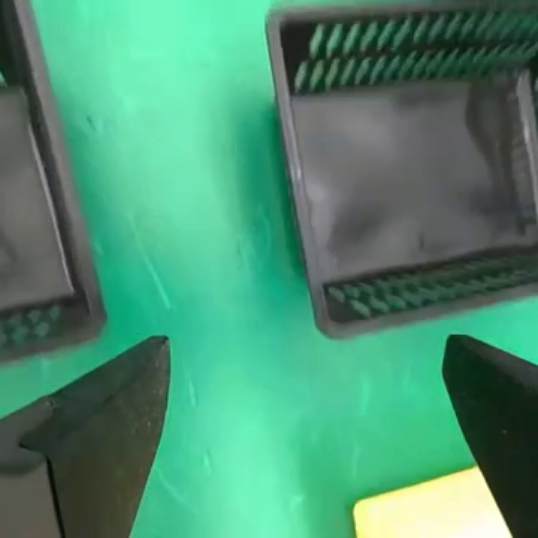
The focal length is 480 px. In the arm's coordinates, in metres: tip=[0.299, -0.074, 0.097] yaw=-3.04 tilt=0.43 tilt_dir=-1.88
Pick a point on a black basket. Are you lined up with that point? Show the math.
Black basket: at (483, 192)
Going straight down, the gripper lands at: (240, 322)
Gap right in the image ≈ 0.116 m
Gap up in the image ≈ 0.062 m
Image right, in the arm's axes = (cos(yaw), sin(yaw)) = (cos(-3.04), sin(-3.04)) = (-0.995, -0.101)
Image up, in the arm's axes = (-sin(yaw), cos(yaw)) = (0.101, -0.995)
Move = gap right × image right + gap up × image up = 0.116 × (-0.995, -0.101) + 0.062 × (0.101, -0.995) = (-0.109, -0.073) m
Goal = tip + move = (0.299, -0.074) + (-0.109, -0.073) = (0.190, -0.147) m
Distance to move = √((-0.109)² + (-0.073)²) = 0.131 m
Lined up (within 0.02 m)? 0.131 ≥ 0.02, so no
